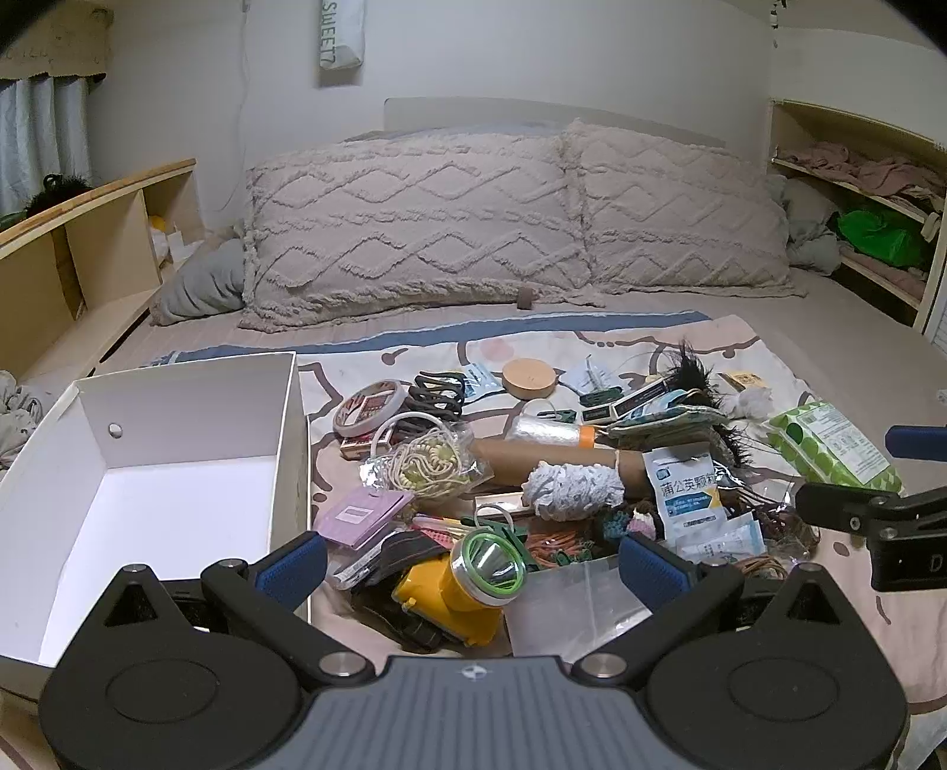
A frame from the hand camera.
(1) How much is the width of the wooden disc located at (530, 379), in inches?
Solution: Looks like 3 inches.
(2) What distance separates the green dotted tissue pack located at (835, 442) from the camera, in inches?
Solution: Roughly 15 inches from the viewpoint.
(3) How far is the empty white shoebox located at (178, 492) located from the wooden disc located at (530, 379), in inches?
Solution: I get 16 inches.
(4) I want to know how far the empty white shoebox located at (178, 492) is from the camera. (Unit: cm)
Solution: 37 centimeters.
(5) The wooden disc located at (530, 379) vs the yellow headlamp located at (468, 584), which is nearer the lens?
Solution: The yellow headlamp, by the look of it.
